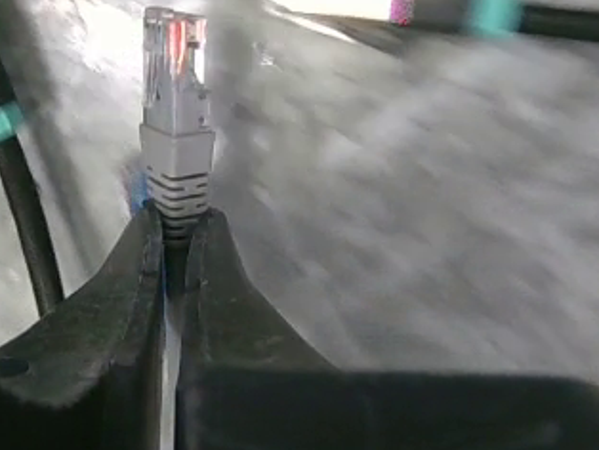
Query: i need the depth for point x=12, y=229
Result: 174 millimeters
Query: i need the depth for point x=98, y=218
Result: 170 millimeters
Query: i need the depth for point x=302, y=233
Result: 165 millimeters
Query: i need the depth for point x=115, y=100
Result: 159 millimeters
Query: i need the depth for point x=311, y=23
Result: 147 millimeters
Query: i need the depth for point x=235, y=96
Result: 156 millimeters
